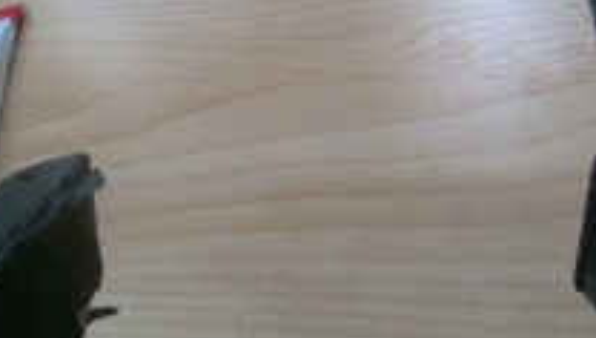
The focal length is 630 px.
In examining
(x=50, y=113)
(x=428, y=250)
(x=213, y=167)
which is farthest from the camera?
(x=50, y=113)

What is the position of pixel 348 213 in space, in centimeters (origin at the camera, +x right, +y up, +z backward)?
(1.2, -1.1, -15.0)

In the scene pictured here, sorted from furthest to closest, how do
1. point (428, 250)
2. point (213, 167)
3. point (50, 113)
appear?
point (50, 113) → point (213, 167) → point (428, 250)

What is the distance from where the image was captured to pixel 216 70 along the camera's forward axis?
197 mm

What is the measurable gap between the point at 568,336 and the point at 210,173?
0.309 ft

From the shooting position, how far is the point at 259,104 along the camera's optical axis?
18.3cm

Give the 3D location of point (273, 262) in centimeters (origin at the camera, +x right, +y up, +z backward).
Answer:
(-0.6, -2.1, -14.5)

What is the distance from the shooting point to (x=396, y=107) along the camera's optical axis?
172 mm

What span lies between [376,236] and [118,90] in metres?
0.102

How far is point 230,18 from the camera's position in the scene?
0.708 feet

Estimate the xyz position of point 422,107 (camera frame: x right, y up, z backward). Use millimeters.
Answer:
(34, 17, -170)

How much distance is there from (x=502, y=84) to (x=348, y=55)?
47mm

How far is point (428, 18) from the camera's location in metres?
0.197

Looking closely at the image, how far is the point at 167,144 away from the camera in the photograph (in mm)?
178

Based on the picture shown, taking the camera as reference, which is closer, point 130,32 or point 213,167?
point 213,167

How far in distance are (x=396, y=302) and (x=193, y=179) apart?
0.065 meters

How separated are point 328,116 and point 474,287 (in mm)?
65

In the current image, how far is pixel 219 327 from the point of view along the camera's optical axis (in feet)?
0.446

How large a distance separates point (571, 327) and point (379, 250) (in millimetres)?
42

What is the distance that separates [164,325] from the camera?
13.9cm

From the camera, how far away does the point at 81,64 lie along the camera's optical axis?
21.3 cm

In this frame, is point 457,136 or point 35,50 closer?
point 457,136

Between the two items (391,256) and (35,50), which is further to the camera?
(35,50)
